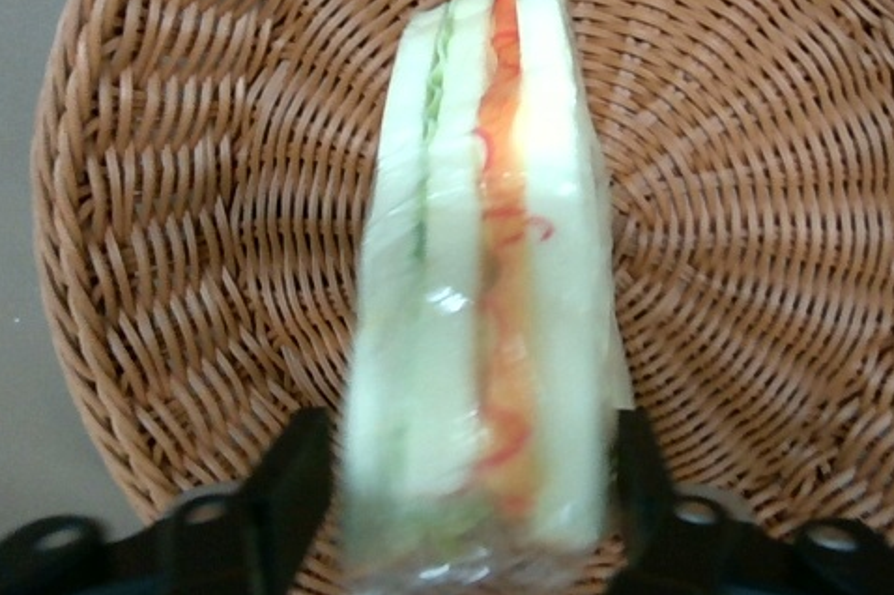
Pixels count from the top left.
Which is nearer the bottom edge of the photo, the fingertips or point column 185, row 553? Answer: Point column 185, row 553
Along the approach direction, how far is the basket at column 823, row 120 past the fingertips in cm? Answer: ~6.9cm
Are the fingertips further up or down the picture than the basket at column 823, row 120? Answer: Down
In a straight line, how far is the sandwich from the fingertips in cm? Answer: ~3.7cm
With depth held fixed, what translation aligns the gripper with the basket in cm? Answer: Right 10.2cm, then up 6.8cm
